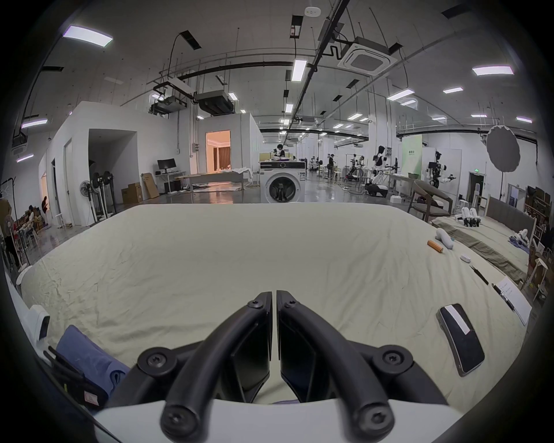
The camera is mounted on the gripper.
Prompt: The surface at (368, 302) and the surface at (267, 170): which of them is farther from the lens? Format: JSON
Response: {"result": "surface at (267, 170)"}

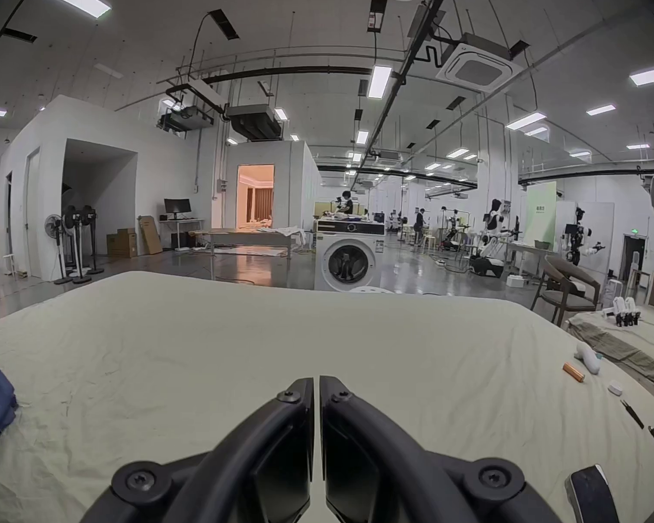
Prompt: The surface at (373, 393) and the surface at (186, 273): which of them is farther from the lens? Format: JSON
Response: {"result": "surface at (186, 273)"}

